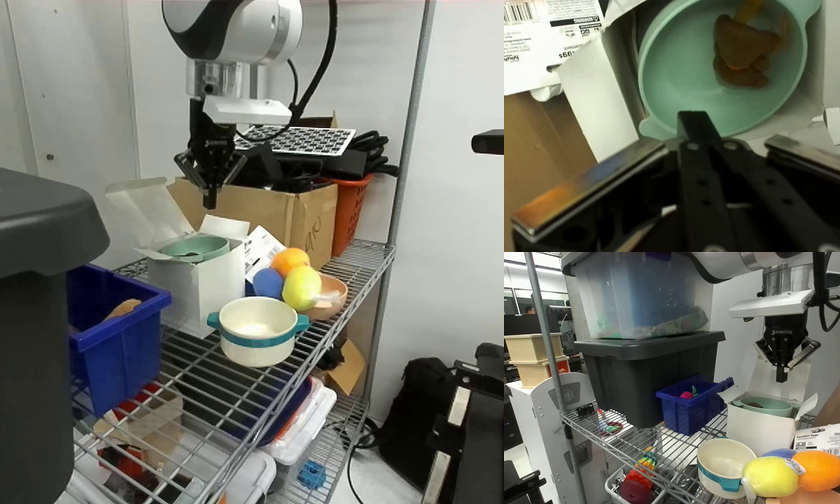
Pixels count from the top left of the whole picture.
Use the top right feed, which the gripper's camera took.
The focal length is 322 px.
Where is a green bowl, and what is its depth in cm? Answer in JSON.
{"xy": [682, 83], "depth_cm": 27.7}
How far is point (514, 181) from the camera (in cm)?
23.2
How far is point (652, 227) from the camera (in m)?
0.090
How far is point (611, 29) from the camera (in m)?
0.234
